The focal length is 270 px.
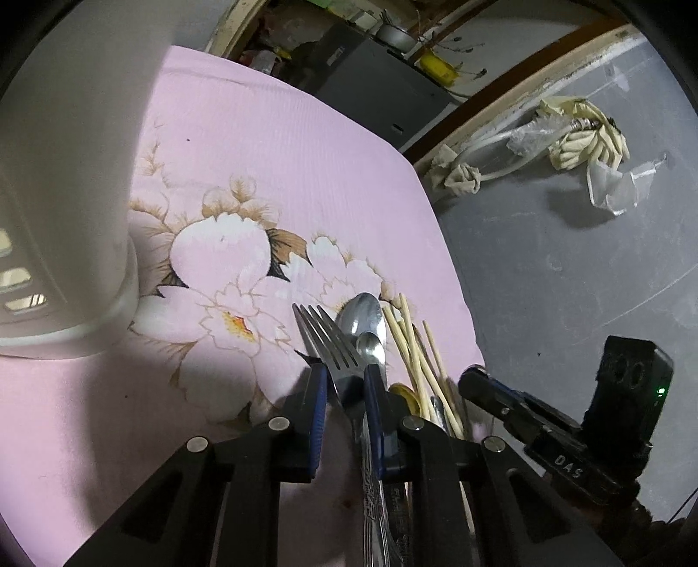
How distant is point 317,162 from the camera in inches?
8.15

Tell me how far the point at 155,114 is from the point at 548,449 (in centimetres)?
32.1

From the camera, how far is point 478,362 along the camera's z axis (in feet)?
0.836

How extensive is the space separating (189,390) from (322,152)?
0.221 m

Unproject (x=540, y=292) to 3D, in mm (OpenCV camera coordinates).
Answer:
(501, -30, 554)

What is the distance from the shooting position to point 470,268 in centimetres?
73.7

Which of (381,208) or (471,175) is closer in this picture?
(381,208)

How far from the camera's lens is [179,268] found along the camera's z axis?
106 millimetres

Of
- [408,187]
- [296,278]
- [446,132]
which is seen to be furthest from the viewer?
[446,132]

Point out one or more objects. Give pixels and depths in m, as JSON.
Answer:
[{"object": "pink cloth", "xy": [271, 144], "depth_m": 0.178}, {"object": "fork", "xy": [325, 338], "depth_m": 0.134}, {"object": "spoons", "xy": [364, 321], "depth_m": 0.151}]

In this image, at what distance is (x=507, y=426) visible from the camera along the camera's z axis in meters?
0.139

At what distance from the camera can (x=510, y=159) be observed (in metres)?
0.585

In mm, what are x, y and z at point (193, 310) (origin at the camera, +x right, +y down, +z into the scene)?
(-66, 3, 104)

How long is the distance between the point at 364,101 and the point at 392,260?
0.942 meters

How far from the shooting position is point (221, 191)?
133 millimetres

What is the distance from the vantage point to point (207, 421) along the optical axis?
0.285 feet

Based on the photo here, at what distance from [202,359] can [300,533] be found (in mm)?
88
